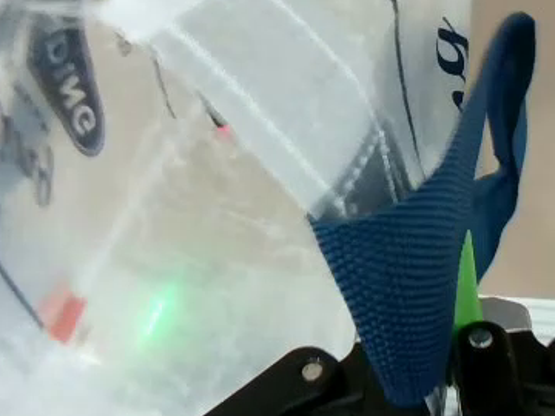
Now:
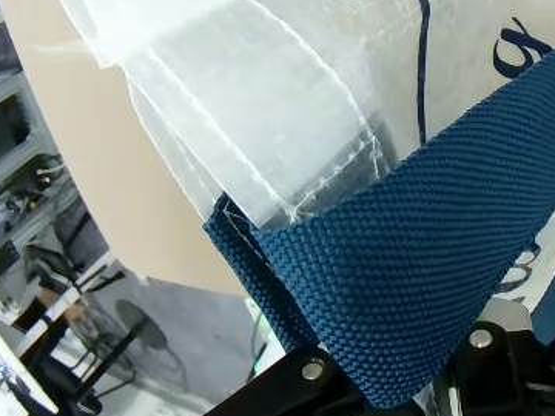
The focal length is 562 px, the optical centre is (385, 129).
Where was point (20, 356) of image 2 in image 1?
out of view
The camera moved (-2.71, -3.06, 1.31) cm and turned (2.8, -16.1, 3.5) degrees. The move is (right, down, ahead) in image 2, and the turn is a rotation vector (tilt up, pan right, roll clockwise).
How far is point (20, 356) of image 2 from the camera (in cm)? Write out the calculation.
In image 1: out of view, so can't triangulate
Estimated depth: about 152.3 cm
